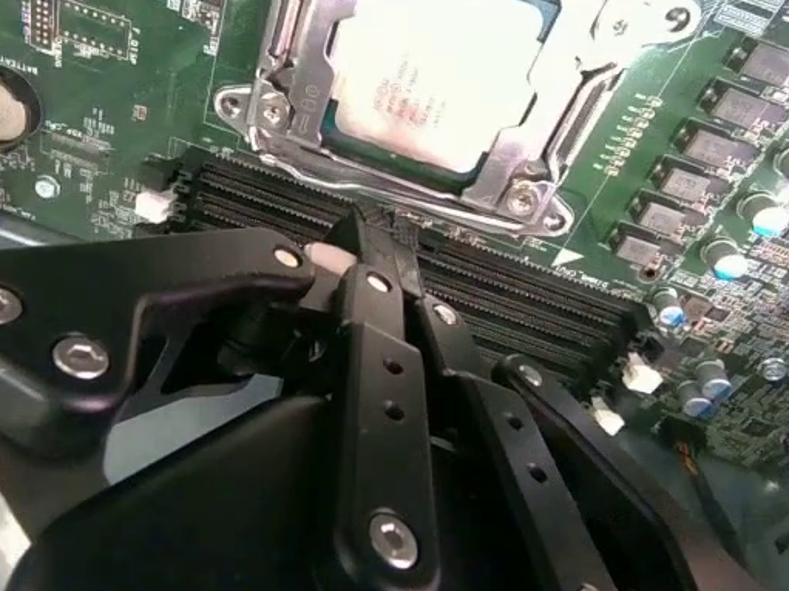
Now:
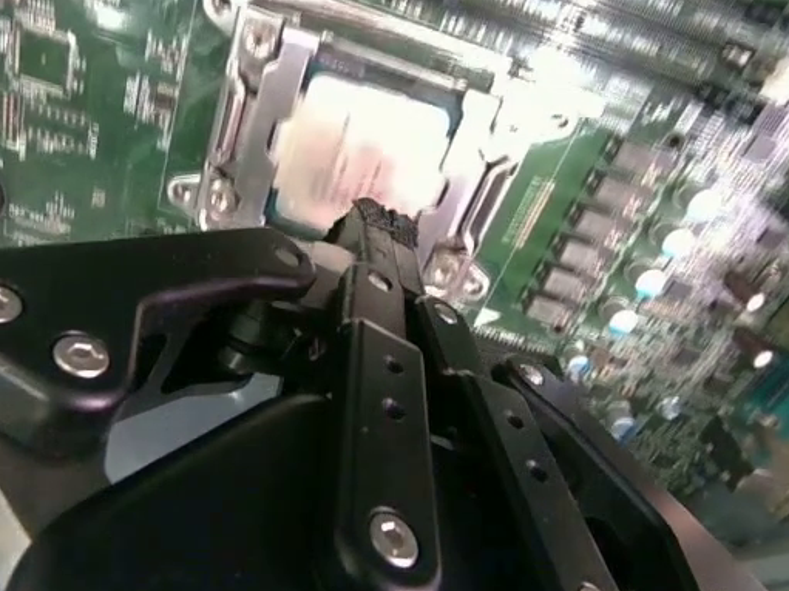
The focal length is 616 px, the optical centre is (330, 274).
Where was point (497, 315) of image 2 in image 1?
[579, 256]
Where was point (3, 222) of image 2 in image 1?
[39, 139]
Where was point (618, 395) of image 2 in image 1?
[713, 352]
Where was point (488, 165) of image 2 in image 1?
[585, 75]
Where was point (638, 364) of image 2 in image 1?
[741, 317]
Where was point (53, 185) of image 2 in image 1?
[91, 96]
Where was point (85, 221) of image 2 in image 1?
[126, 138]
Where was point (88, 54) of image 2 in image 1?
out of view
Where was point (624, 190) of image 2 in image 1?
[750, 106]
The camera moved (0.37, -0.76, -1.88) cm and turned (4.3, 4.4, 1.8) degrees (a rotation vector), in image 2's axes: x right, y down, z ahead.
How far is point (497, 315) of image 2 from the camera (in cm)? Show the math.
In image 1: (579, 256)
Lens distortion: small
Corrected for the turn = (579, 256) rotated by (-4.3, -4.4, -1.8) degrees = (526, 295)
Shift in x = 526 - 497 = 29 px
Pixels from centre = 526 - 330 = 196 px
Depth = (focal length × move right - pixels from centre × move ahead) / shift = (616 × 0.37 - 196 × (-1.88)) / 29 = (227.92 - (-368.48)) / 29 = 596.4 / 29 = 20.6 cm
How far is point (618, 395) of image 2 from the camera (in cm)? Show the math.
In image 1: (713, 352)
Lens distortion: small
Corrected for the turn = (713, 352) rotated by (-4.3, -4.4, -1.8) degrees = (657, 384)
Shift in x = 657 - 618 = 39 px
Pixels from centre = 657 - 330 = 327 px
Depth = (focal length × move right - pixels from centre × move ahead) / shift = (616 × 0.37 - 327 × (-1.88)) / 39 = (227.92 - (-614.76)) / 39 = 842.68 / 39 = 21.6 cm
